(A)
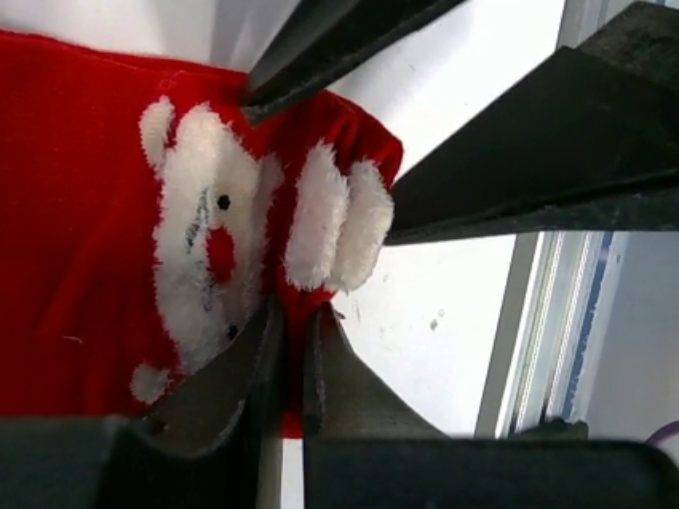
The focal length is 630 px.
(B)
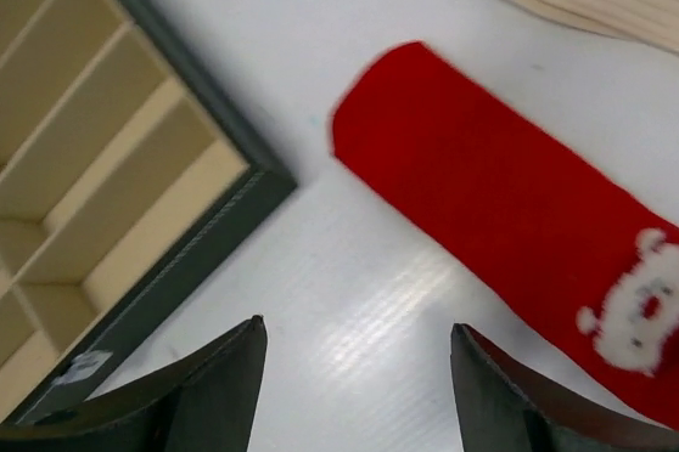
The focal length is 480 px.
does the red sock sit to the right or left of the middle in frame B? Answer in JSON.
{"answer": "right"}

